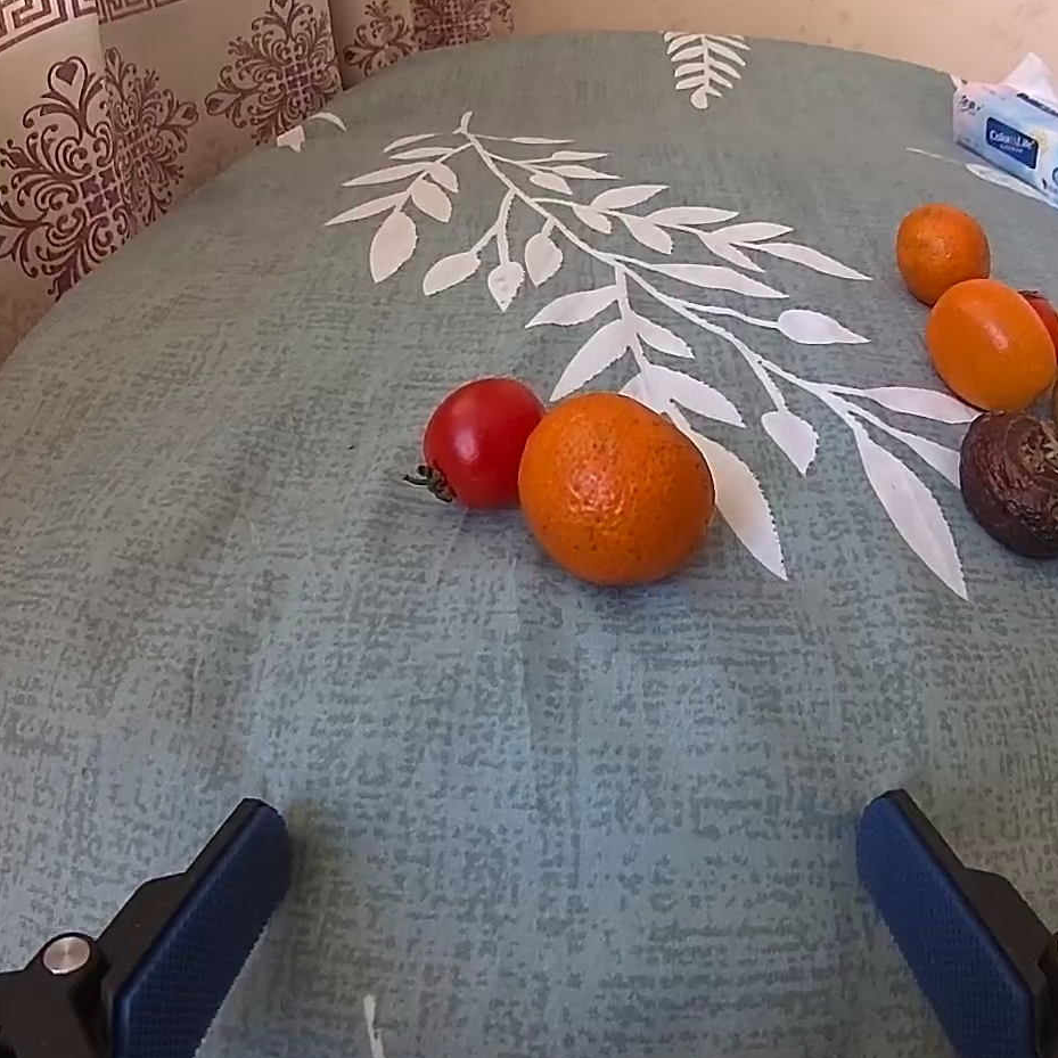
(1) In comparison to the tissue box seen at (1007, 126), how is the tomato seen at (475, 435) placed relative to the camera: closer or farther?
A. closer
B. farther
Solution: A
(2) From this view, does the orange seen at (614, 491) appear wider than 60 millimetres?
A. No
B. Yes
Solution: A
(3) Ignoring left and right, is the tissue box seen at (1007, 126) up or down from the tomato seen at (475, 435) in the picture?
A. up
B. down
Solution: A
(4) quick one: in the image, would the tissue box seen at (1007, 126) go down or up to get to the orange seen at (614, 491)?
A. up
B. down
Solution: B
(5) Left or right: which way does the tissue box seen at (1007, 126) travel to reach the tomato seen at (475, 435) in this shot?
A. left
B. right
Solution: A
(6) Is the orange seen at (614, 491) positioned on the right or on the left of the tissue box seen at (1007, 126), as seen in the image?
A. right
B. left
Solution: B
